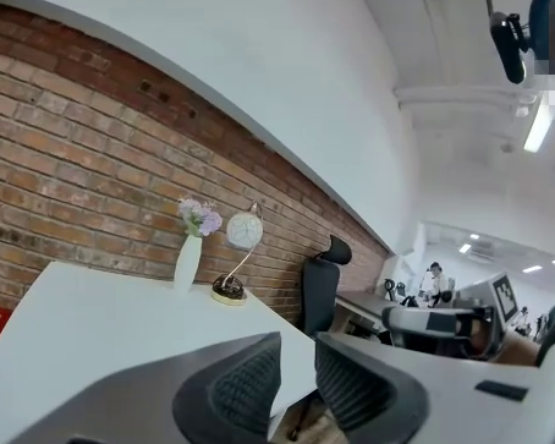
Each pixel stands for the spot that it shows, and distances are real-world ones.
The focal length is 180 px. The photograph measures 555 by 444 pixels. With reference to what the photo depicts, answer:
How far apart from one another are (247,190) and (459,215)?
10.286 ft

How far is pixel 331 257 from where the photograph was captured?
1143mm

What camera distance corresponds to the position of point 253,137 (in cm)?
82.8

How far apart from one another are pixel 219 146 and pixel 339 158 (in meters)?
0.681

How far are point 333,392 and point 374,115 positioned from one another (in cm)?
170.4

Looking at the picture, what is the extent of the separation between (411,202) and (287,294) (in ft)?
8.732

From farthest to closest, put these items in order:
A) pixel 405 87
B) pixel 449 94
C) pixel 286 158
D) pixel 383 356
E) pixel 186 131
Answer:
pixel 405 87, pixel 449 94, pixel 286 158, pixel 186 131, pixel 383 356

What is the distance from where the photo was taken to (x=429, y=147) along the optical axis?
2.260 meters

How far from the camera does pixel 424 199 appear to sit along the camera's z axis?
8.195ft

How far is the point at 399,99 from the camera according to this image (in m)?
1.541

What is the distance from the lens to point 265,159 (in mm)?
893

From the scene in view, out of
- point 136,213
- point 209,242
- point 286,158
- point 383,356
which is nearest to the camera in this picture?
point 383,356

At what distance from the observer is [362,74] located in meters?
1.073

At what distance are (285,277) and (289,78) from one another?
1.061m

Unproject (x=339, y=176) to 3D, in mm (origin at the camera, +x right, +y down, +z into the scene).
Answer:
(371, -282, 1078)

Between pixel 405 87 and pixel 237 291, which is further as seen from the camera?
pixel 405 87

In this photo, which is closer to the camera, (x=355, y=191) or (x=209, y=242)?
(x=209, y=242)

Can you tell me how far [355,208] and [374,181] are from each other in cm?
39.6

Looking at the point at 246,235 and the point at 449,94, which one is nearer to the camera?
the point at 246,235

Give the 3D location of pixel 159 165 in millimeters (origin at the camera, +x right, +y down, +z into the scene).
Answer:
(-420, -204, 607)

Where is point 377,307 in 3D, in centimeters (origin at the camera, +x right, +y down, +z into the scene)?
(91.7, 79.2, 144.6)

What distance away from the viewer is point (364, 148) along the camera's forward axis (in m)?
1.238

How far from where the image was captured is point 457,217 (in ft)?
6.791
